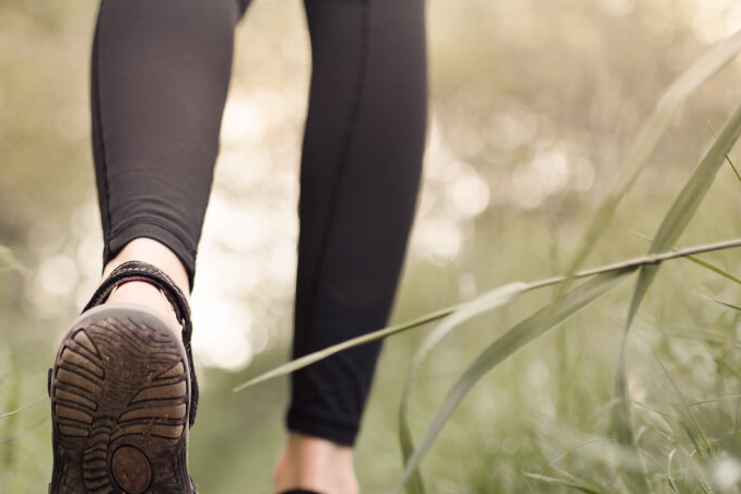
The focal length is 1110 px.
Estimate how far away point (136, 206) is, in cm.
77.6
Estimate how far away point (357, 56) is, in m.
0.922
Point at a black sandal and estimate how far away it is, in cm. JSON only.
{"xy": [125, 468], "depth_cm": 72.0}
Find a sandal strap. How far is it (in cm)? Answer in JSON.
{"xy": [172, 298], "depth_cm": 74.7}
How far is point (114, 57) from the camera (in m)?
0.817
